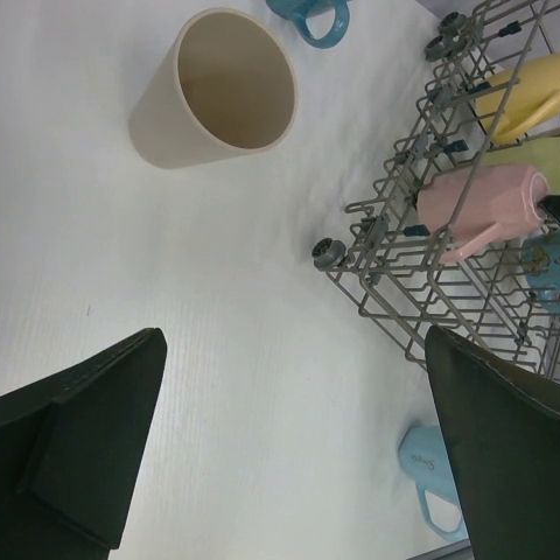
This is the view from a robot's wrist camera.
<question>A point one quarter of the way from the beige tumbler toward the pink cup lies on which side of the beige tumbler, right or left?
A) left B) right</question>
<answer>B)</answer>
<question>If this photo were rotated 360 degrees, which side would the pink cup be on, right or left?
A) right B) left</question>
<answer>A)</answer>
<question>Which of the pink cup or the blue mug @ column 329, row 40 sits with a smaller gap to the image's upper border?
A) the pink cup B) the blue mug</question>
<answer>B)</answer>
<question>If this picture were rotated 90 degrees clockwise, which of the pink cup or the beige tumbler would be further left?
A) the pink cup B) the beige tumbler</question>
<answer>A)</answer>
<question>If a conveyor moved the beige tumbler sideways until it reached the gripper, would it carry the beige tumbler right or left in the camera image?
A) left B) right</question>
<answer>B)</answer>
